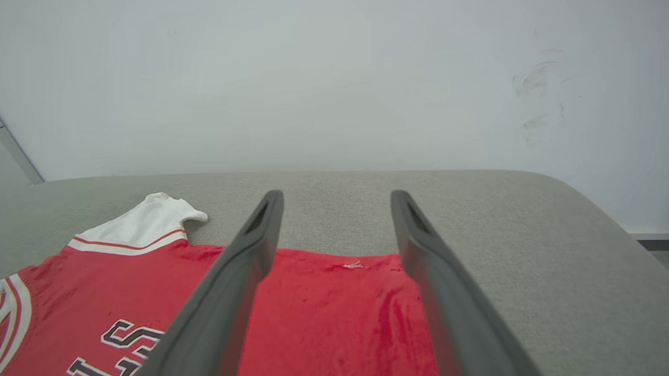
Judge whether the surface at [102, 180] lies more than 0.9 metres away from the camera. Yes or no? no
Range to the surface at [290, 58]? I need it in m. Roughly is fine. Approximately 0.56 metres.
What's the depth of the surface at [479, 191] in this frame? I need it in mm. 398 millimetres from the camera.
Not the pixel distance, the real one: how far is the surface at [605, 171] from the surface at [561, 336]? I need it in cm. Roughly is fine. It's about 61 centimetres.
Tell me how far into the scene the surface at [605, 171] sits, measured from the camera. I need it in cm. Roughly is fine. That's 60 centimetres.
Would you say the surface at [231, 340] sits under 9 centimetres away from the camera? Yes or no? yes
